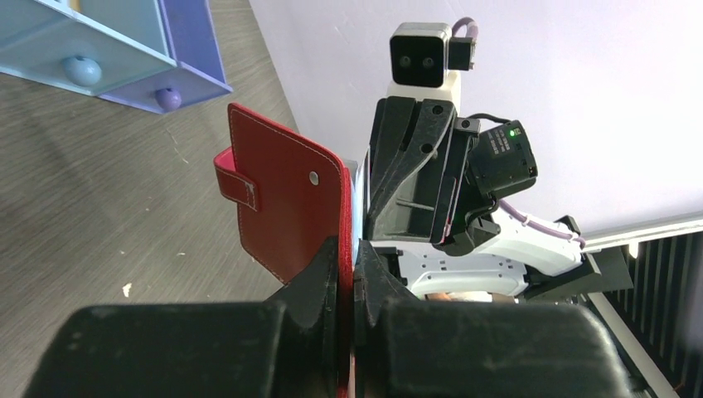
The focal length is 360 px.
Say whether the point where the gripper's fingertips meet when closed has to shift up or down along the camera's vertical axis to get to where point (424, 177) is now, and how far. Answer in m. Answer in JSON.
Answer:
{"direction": "up", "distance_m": 0.034}

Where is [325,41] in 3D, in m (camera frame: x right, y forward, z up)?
(-0.048, 0.662, 0.293)

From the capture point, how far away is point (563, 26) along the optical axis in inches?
25.21

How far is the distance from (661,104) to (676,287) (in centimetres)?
355.8

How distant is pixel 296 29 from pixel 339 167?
1.972ft

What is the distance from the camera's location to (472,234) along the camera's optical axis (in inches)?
14.87

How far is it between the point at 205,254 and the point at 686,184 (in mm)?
972

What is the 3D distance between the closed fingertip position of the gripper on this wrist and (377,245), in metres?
0.42

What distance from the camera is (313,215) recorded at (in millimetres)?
166

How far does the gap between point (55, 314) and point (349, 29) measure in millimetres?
606

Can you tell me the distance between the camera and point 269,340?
36 mm

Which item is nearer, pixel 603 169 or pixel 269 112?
pixel 269 112

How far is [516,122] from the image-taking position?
0.32 metres

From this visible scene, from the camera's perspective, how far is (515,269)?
0.52m

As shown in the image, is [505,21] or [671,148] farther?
[671,148]

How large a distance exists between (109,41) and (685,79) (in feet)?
2.99

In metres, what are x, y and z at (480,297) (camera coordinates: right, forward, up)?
(0.197, 0.545, -0.148)

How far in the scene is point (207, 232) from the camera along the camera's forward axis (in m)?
0.37

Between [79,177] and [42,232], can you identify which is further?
[79,177]

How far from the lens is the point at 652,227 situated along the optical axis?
812 mm

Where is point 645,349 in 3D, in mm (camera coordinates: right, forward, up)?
(3138, 3783, -1596)

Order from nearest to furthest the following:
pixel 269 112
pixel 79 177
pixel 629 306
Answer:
1. pixel 79 177
2. pixel 269 112
3. pixel 629 306

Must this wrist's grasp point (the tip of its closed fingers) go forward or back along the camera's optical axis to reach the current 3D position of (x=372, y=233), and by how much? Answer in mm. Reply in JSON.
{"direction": "forward", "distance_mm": 43}

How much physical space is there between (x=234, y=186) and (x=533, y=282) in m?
0.47

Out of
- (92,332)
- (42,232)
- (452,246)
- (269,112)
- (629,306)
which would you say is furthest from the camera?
(629,306)

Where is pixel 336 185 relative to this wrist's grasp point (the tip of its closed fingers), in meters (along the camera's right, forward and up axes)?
(-0.003, 0.000, 0.024)

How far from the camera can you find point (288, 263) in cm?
19.6
